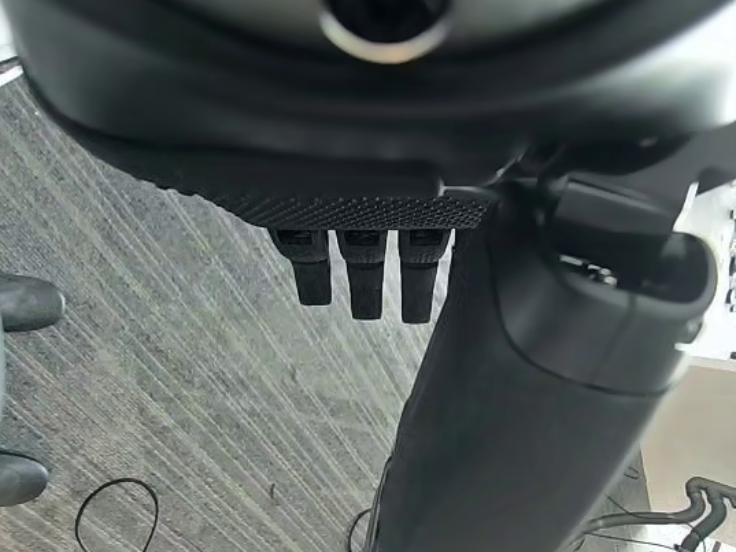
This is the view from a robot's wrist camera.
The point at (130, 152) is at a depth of 0.06 m.
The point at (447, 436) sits 0.06 m from the camera.
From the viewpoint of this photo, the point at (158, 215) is 0.60 m away.
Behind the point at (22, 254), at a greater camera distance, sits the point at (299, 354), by 0.18 m.
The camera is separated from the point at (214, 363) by 0.65 m.
